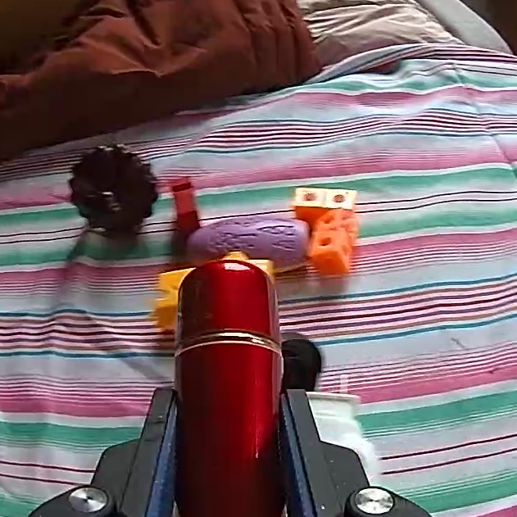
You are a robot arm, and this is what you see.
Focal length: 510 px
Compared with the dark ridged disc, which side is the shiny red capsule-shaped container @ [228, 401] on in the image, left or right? right
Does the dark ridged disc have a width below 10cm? yep
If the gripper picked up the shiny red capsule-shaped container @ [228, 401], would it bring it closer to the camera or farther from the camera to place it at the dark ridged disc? farther
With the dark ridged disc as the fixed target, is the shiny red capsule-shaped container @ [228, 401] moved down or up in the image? up
